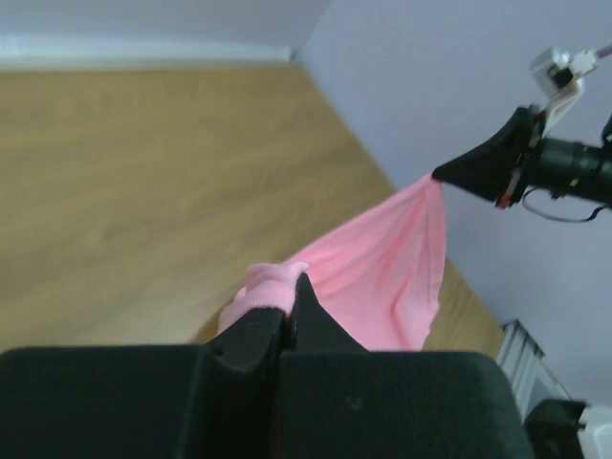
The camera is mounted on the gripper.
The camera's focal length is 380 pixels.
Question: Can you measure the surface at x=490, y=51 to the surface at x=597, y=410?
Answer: I get 551 millimeters.

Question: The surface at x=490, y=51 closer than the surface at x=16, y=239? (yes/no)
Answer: no

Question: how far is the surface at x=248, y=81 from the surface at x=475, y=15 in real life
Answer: I get 425 millimeters.

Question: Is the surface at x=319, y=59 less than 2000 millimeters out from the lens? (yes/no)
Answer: yes

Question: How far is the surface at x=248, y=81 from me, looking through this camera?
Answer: About 749 millimeters.

